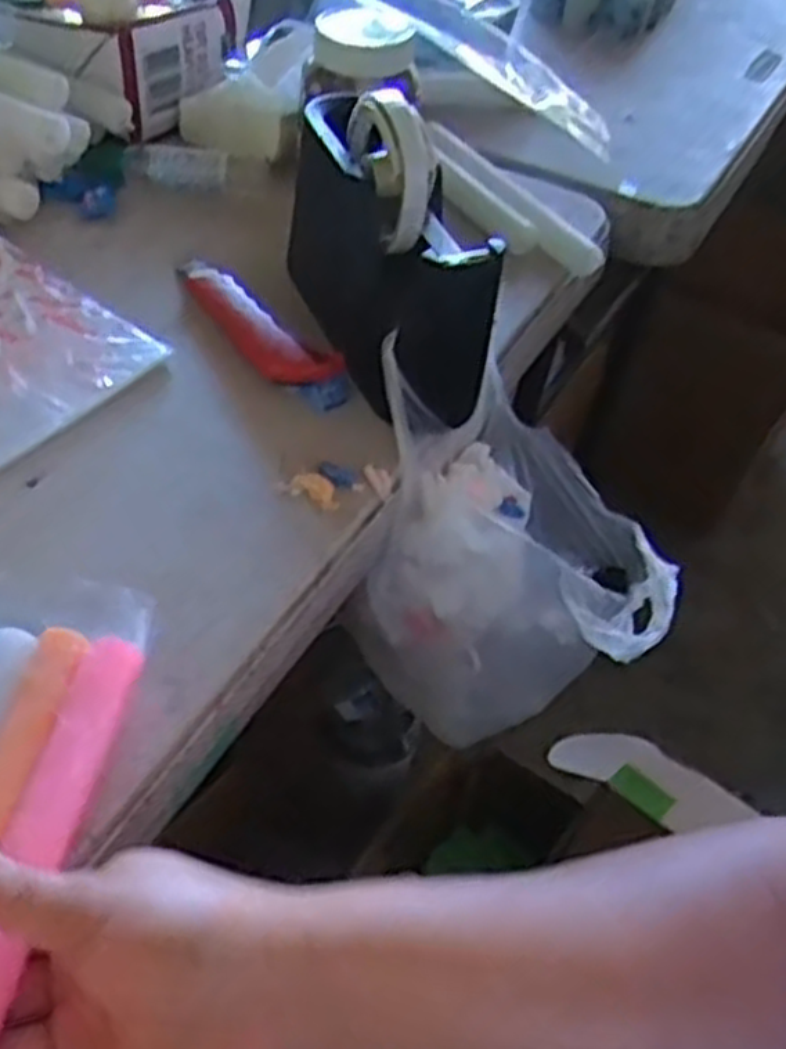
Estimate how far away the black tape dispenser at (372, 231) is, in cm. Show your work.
Opposite edges: (304, 108), (478, 391)
Actual size ≈ 18.3 cm
Apparent size = sqrt((478 - 304)^2 + (391 - 108)^2) = 332 px
Focal length ≈ 1020 px
Depth = focal length * actual size / apparent size = 1020 * 18.3 / 332 = 56.2 cm
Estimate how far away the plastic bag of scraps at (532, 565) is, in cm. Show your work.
Opposite edges: (384, 342), (652, 649)
Actual size ≈ 23.4 cm
Apparent size = sqrt((652 - 384)^2 + (649 - 342)^2) = 408 px
Depth = focal length * actual size / apparent size = 1020 * 23.4 / 408 = 58.5 cm
